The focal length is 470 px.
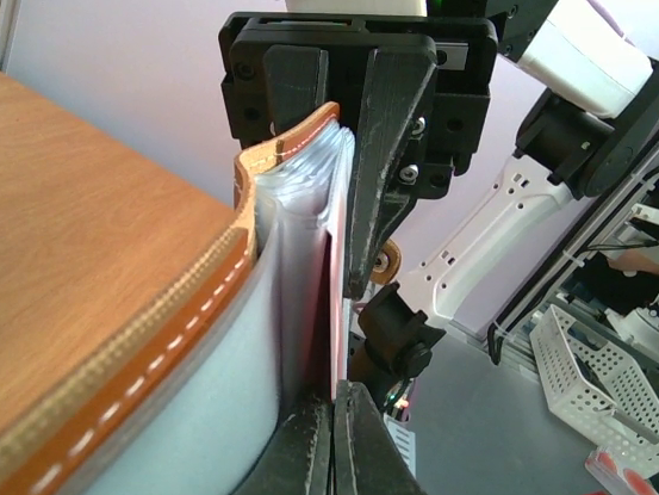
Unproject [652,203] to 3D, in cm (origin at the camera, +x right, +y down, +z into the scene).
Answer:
(50.3, -6.9, 71.9)

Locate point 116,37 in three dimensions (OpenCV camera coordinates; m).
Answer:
(-0.348, -0.342, 0.750)

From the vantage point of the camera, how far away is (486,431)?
2.143 ft

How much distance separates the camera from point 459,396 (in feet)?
2.256

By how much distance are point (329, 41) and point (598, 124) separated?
356mm

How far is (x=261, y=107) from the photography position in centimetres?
17.7

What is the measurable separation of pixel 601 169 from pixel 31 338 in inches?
21.23

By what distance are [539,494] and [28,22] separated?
3.438ft

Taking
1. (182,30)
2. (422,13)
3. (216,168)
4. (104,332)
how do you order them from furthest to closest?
(216,168), (182,30), (104,332), (422,13)

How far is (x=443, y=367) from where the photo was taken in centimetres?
73.0

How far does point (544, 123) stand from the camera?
1.456 ft

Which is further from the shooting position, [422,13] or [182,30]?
[182,30]

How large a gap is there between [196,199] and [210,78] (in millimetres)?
199

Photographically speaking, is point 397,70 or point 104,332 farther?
point 104,332

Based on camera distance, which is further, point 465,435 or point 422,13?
point 465,435

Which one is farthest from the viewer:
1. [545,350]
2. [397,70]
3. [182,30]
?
[545,350]

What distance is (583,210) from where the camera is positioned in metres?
0.760

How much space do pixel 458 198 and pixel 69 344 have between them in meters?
0.602

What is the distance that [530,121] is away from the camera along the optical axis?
17.91 inches

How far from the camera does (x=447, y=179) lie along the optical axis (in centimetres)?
19.3

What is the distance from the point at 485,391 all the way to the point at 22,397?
0.619 metres

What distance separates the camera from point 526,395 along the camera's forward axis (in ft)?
2.592

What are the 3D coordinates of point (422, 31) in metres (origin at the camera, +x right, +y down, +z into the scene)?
(0.033, -0.077, 0.164)
